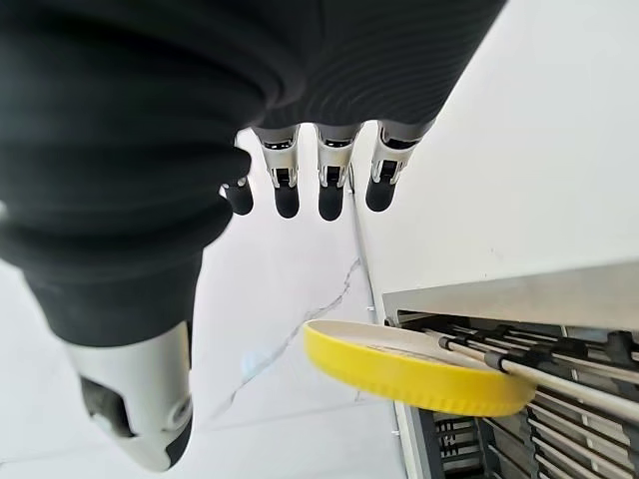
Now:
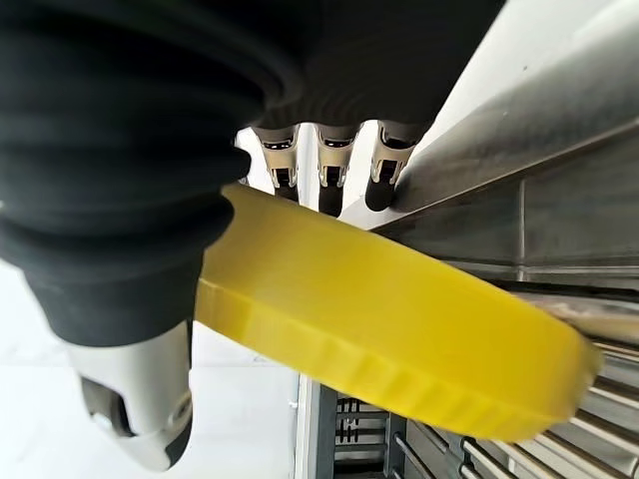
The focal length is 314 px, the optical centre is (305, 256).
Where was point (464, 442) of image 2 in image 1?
[523, 440]
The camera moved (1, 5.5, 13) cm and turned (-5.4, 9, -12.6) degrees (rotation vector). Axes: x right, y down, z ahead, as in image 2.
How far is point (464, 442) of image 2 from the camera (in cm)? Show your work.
Same point in image 1: (523, 440)
Lens distortion: small
With the camera's turn undone = (523, 440) rotated by (5.4, -9, 12.6) degrees = (413, 422)
Parallax in x = 413 − 464 = -51 px
Pixels from centre = 413 − 305 = 108 px
Depth = (focal length × move right − pixels from centre × move ahead) ÷ parallax = (314 × 1 − 108 × 13) ÷ (-51) = (314 − 1404) ÷ (-51) = -1090 ÷ (-51) = 21.4 cm
